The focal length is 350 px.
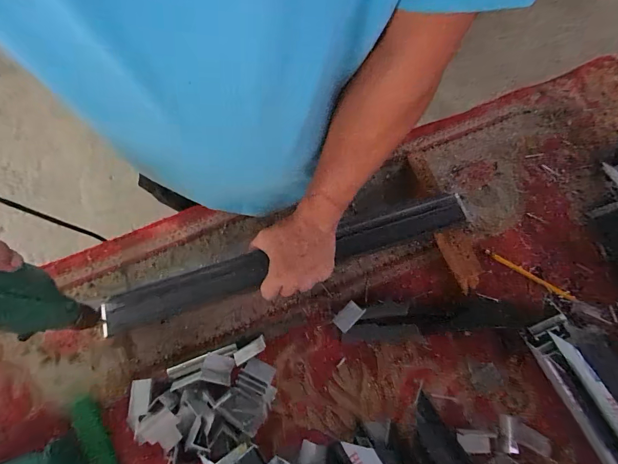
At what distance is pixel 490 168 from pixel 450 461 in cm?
44.6

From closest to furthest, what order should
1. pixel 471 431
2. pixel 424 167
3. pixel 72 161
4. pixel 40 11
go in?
pixel 40 11 < pixel 471 431 < pixel 424 167 < pixel 72 161

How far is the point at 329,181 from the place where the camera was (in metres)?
0.387

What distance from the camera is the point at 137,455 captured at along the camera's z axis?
44.8 centimetres

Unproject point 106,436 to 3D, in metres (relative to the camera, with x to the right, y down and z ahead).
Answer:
(-0.256, 0.259, 0.455)

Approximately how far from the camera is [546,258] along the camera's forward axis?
0.539 m

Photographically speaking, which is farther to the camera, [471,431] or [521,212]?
[521,212]

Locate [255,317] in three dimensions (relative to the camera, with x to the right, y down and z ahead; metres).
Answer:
(-0.077, 0.123, 0.512)

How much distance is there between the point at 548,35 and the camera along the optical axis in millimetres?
636

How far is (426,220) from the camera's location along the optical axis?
53.4 centimetres

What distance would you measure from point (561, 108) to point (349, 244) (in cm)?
47.4

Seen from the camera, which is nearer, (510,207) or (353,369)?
(353,369)

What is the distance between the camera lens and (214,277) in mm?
534

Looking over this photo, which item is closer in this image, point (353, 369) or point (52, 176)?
point (353, 369)

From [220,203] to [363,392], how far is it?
31.7 centimetres

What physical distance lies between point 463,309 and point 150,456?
462 millimetres

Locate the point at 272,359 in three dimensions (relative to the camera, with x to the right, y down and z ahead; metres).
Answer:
(-0.050, 0.178, 0.495)

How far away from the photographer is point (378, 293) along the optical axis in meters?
0.528

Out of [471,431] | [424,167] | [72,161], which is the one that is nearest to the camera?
[471,431]

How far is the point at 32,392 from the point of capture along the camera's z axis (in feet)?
1.585

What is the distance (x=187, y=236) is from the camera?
55.0 cm

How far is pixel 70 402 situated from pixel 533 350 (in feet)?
2.064

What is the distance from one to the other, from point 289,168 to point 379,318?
267 millimetres
